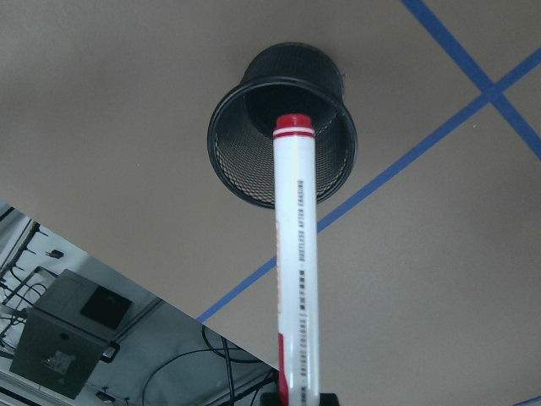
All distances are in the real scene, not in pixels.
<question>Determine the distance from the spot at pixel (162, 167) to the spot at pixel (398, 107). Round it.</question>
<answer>9in.</answer>
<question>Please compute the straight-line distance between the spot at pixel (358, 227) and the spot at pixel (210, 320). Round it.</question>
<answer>9in.</answer>
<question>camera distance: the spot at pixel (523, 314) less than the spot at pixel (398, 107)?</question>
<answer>Nope.</answer>
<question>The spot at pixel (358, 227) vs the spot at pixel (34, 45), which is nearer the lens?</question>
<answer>The spot at pixel (34, 45).</answer>
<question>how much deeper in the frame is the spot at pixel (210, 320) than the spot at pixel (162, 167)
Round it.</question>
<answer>5in.</answer>
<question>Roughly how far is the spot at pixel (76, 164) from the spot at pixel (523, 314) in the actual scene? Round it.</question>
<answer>20in.</answer>
